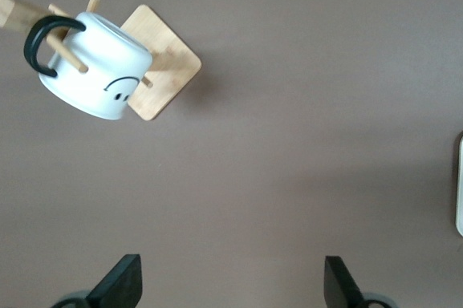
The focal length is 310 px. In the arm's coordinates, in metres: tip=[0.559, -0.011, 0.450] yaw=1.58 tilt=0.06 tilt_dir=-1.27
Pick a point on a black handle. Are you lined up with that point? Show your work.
Black handle: pixel (50, 22)
Where the gripper would land: (261, 161)
Error right in the picture ≈ -0.188 m
Error up in the picture ≈ 0.178 m
Picture right, in the arm's axes = (cos(yaw), sin(yaw)) = (cos(1.58), sin(1.58)) = (-0.009, 1.000)
Picture up, in the arm's axes = (-sin(yaw), cos(yaw)) = (-1.000, -0.009)
Move = error right × picture right + error up × picture up = -0.188 × (-0.009, 1.000) + 0.178 × (-1.000, -0.009) = (-0.176, -0.190) m
Goal = tip + move = (0.559, -0.011) + (-0.176, -0.190) = (0.383, -0.201) m
Distance to move = √((-0.176)² + (-0.190)²) = 0.259 m
Lined up (within 0.02 m)? 0.259 ≥ 0.02, so no
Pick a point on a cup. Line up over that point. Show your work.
Cup: pixel (117, 61)
Where the gripper would land: (261, 161)
Error right in the picture ≈ -0.140 m
Error up in the picture ≈ 0.146 m
Picture right, in the arm's axes = (cos(yaw), sin(yaw)) = (cos(1.58), sin(1.58)) = (-0.009, 1.000)
Picture up, in the arm's axes = (-sin(yaw), cos(yaw)) = (-1.000, -0.009)
Move = error right × picture right + error up × picture up = -0.140 × (-0.009, 1.000) + 0.146 × (-1.000, -0.009) = (-0.145, -0.141) m
Goal = tip + move = (0.559, -0.011) + (-0.145, -0.141) = (0.414, -0.152) m
Distance to move = √((-0.145)² + (-0.141)²) = 0.202 m
Already lined up (within 0.02 m)? 0.202 ≥ 0.02, so no
